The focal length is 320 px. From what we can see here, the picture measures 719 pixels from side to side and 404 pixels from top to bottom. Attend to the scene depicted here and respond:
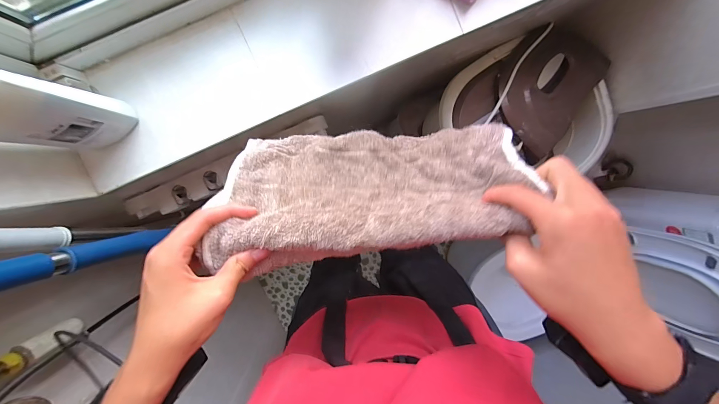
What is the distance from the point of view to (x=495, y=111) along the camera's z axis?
2.143ft

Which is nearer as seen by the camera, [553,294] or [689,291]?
[553,294]

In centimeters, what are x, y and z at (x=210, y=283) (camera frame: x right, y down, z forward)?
(-12.7, 7.0, 26.9)

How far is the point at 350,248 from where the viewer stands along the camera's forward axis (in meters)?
0.276

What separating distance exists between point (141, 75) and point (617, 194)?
1398 millimetres

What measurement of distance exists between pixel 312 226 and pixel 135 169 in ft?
1.194

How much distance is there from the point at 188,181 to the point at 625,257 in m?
0.659

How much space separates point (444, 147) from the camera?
1.173 feet

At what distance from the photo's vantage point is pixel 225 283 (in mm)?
271

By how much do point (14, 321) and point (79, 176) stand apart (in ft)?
0.865

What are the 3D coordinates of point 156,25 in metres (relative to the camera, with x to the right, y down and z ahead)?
(-0.282, -0.245, 0.438)

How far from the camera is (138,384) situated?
24.2cm

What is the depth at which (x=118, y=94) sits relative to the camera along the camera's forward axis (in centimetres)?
46.5

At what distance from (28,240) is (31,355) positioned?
222 millimetres

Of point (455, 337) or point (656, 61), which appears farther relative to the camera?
point (656, 61)

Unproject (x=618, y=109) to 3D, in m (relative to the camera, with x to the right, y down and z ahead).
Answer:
(0.644, -0.231, 0.783)

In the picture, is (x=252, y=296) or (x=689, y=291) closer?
(x=689, y=291)

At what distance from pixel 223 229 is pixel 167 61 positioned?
1.072ft

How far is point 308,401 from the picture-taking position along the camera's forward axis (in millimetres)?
279

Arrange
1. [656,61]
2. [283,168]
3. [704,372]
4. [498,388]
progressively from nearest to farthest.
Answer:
1. [498,388]
2. [283,168]
3. [656,61]
4. [704,372]

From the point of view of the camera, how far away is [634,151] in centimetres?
108.0

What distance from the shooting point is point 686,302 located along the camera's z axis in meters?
0.892

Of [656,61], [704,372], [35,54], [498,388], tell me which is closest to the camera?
[498,388]
